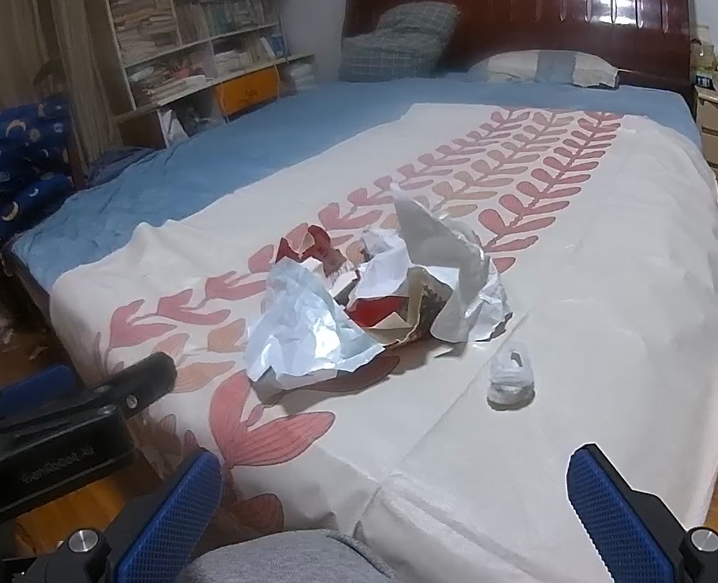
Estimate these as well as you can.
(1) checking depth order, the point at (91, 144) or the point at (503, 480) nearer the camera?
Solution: The point at (503, 480)
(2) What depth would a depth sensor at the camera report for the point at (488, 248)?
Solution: 492 mm
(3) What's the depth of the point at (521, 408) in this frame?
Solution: 272 mm
